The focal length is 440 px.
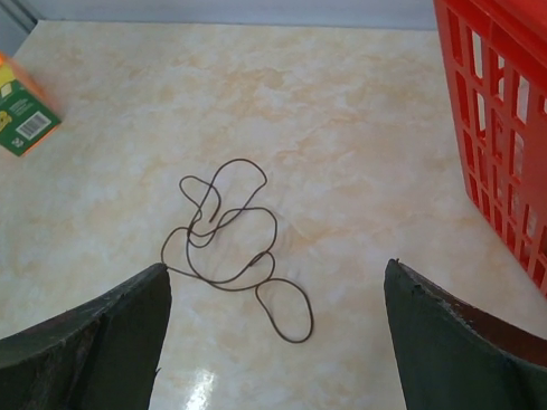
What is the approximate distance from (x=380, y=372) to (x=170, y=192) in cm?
27.3

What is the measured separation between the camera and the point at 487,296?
1.036ft

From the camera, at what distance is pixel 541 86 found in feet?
0.438

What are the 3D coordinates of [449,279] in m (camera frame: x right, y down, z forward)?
(0.135, 0.058, 0.330)

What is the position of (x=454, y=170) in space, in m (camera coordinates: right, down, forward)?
(0.156, -0.030, 0.370)

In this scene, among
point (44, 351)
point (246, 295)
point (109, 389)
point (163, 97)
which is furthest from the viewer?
point (163, 97)

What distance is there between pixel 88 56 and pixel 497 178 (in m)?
0.574

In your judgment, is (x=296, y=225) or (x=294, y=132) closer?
(x=296, y=225)

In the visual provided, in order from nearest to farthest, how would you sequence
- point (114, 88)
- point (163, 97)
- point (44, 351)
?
point (44, 351) < point (163, 97) < point (114, 88)

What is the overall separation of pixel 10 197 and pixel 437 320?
1.874ft

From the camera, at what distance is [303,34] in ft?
1.666

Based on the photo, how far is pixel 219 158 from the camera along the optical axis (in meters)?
0.462

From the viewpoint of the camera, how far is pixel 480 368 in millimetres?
77

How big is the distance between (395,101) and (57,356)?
40.3cm

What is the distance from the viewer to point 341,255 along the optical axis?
0.368m

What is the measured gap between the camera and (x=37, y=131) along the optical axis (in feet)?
1.849

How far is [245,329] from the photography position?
366 mm

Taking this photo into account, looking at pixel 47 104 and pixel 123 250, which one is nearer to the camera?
pixel 123 250

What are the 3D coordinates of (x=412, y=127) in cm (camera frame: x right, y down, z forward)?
(12.9, -7.2, 40.4)

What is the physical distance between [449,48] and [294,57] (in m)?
0.296

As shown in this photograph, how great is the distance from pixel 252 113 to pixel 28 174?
29.7 cm

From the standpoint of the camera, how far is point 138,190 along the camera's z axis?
0.479m

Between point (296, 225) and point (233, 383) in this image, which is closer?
point (233, 383)
